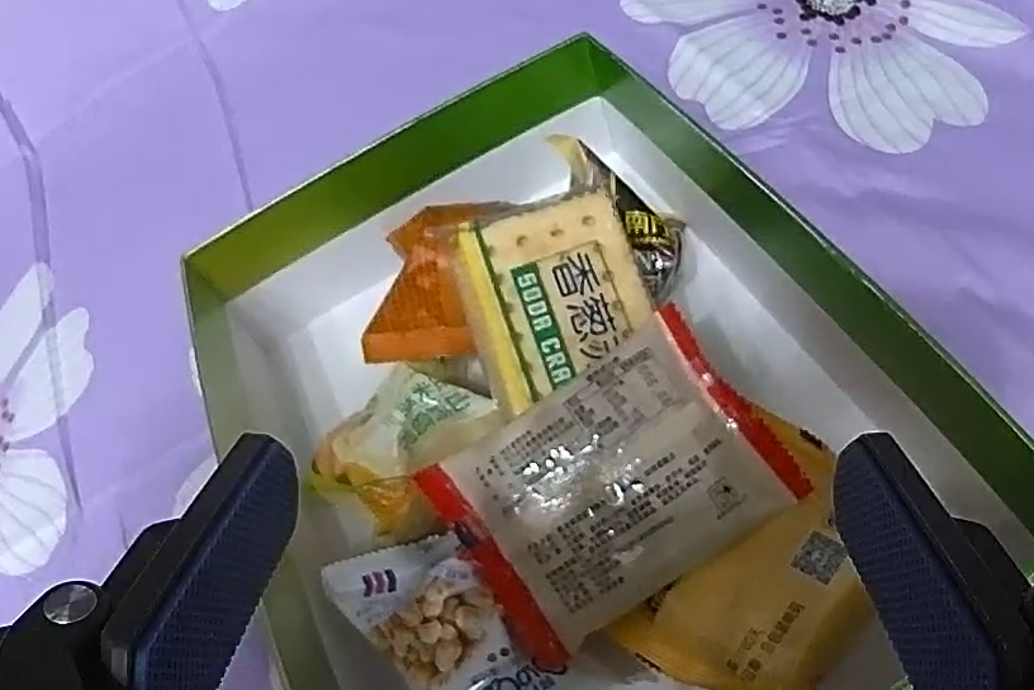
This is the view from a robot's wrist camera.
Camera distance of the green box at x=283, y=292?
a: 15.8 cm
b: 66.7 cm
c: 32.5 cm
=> c
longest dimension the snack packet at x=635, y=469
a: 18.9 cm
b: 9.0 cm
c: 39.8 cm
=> b
